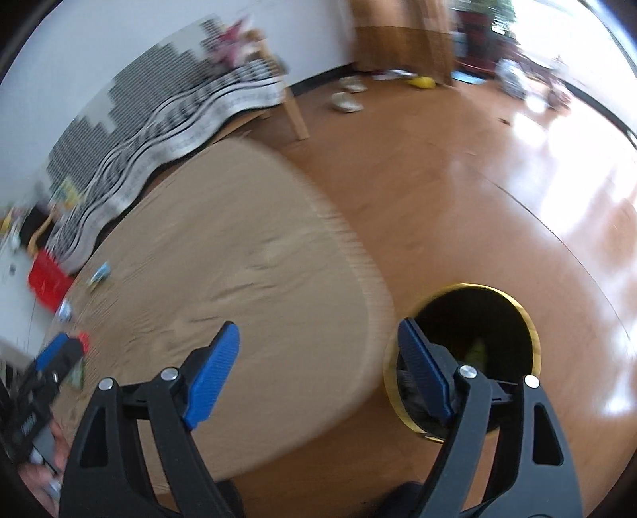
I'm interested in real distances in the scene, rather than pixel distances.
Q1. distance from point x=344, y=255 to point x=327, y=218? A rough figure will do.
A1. approx 5 cm

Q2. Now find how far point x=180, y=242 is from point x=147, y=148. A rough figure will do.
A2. approx 81 cm

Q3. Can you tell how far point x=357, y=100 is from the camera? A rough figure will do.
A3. Looks like 127 cm.

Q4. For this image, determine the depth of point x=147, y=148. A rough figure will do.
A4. 73 cm.

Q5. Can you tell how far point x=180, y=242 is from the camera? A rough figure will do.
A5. Point x=180, y=242 sits about 29 cm away.

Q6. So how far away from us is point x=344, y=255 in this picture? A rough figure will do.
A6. It's 20 cm away.

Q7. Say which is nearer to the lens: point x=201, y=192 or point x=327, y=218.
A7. Point x=327, y=218 is the nearer one.

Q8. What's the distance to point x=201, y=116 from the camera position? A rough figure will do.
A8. Approximately 77 cm.

